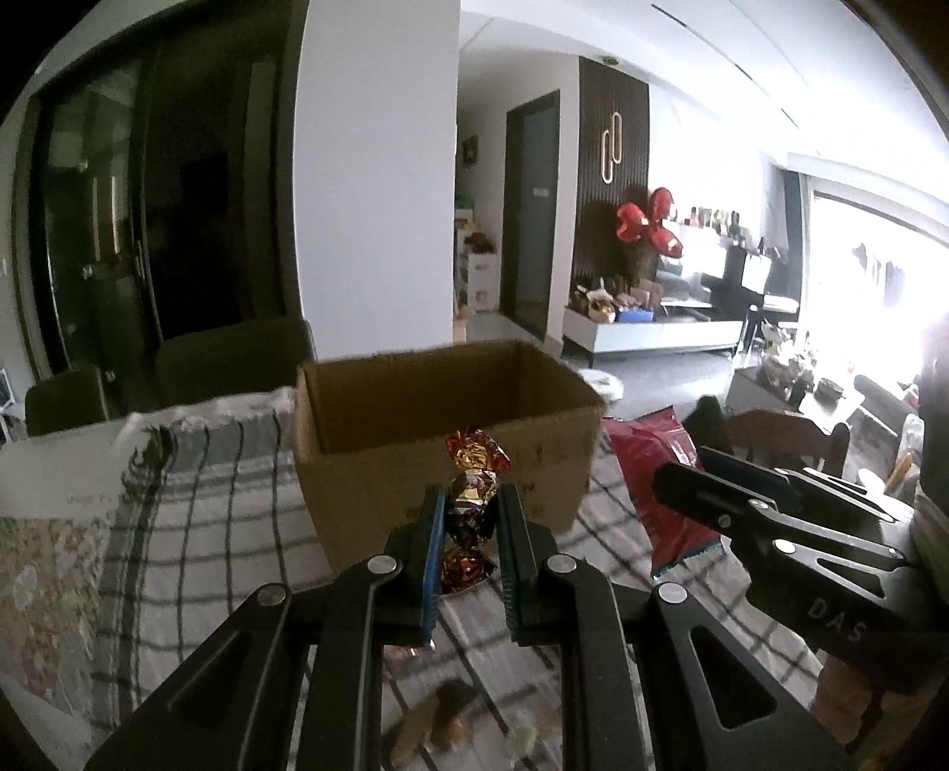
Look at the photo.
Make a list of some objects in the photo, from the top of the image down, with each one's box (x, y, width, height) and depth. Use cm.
1. blue box: [615, 308, 39, 15], 219.4 cm
2. dark chair: [155, 317, 159, 89], 60.8 cm
3. brown cardboard box: [294, 341, 310, 232], 36.2 cm

